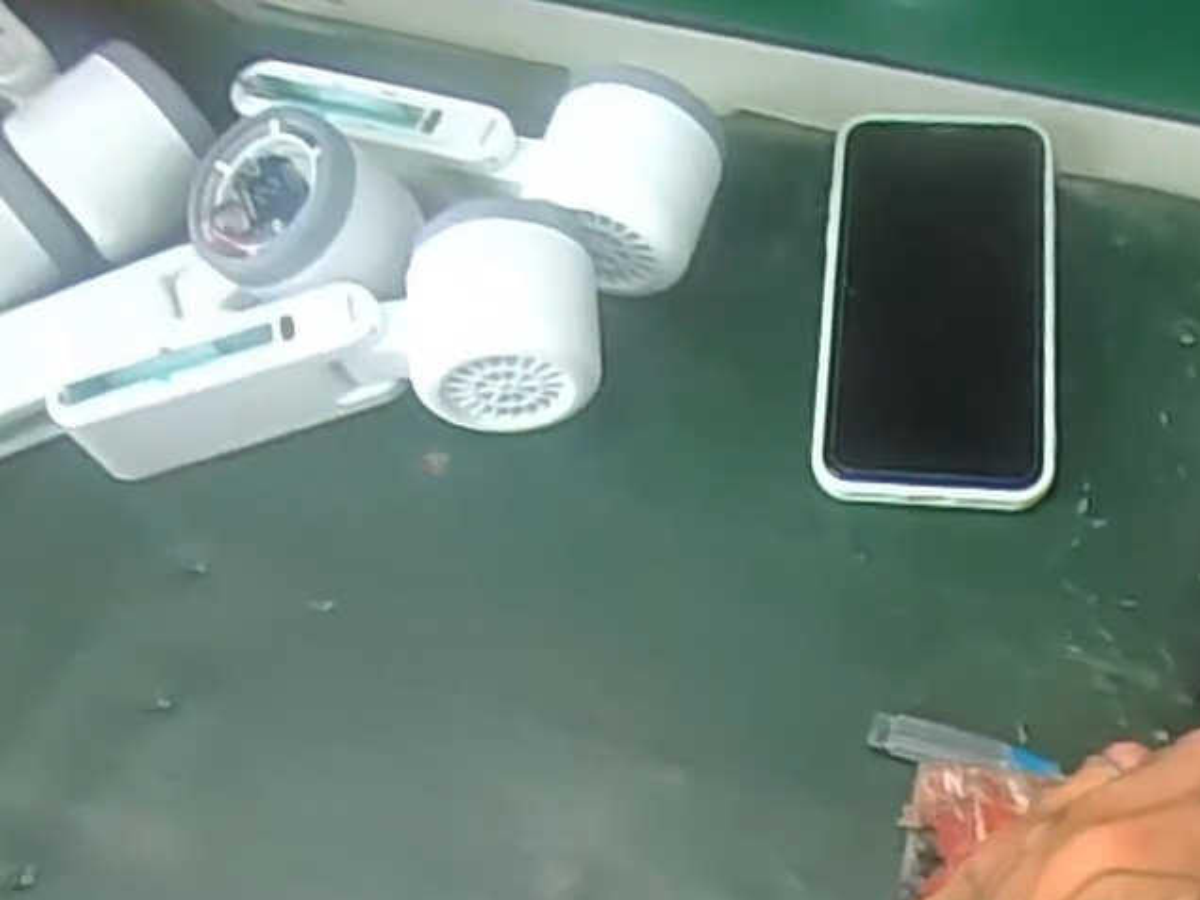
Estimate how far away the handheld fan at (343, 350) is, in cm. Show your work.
Edge pixels: (46, 397), (601, 329)
True span parallel to the image plane ≈ 17.8 cm
Apparent span = √((601 - 46)² + (397 - 329)²) = 559 px
Focal length ≈ 1370 px
Depth = focal length · true span / apparent span = 1370 · 17.8 / 559 = 43.6 cm
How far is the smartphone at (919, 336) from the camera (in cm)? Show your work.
Edge pixels: (934, 115), (932, 507)
True span parallel to the image plane ≈ 12.7 cm
Apparent span = √((934 - 932)² + (507 - 115)²) = 392 px
Depth = focal length · true span / apparent span = 1370 · 12.7 / 392 = 44.4 cm
